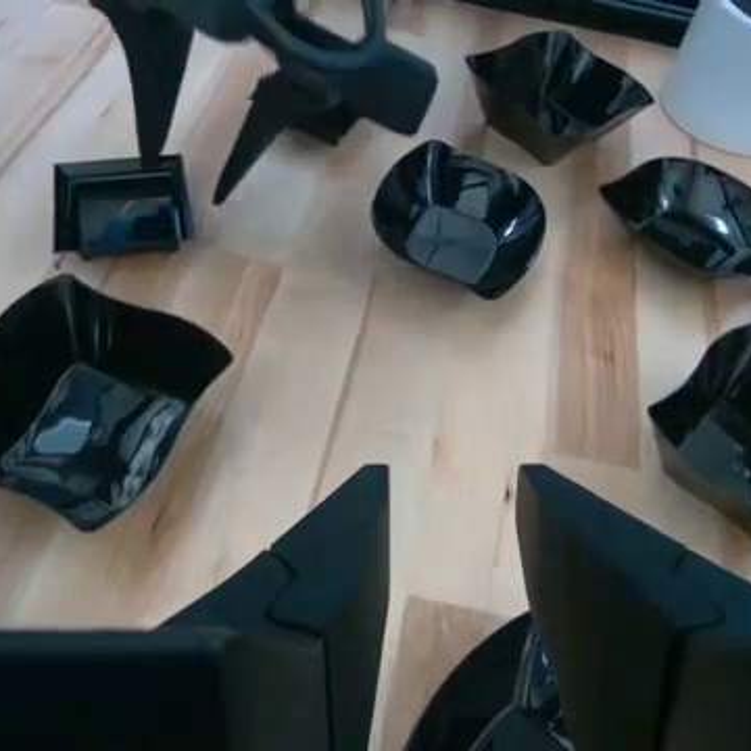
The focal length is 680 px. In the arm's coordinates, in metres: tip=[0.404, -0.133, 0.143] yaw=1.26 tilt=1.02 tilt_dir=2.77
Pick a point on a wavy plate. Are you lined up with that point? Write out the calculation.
Wavy plate: pixel (74, 403)
Where the gripper would land if lowered vertically: (388, 714)
Offset right in the picture ≈ -0.133 m
Offset up in the picture ≈ 0.112 m
Picture right, in the arm's axes = (cos(yaw), sin(yaw)) = (cos(1.26), sin(1.26)) = (0.306, 0.952)
Picture up, in the arm's axes = (-sin(yaw), cos(yaw)) = (-0.952, 0.306)
Move = offset right · picture right + offset up · picture up = -0.133 · (0.306, 0.952) + 0.112 · (-0.952, 0.306) = (-0.147, -0.092) m
New position = tip + move = (0.404, -0.133) + (-0.147, -0.092) = (0.257, -0.225) m
Distance to move = √((-0.147)² + (-0.092)²) = 0.173 m
Lined up (within 0.02 m)? 0.173 ≥ 0.02, so no
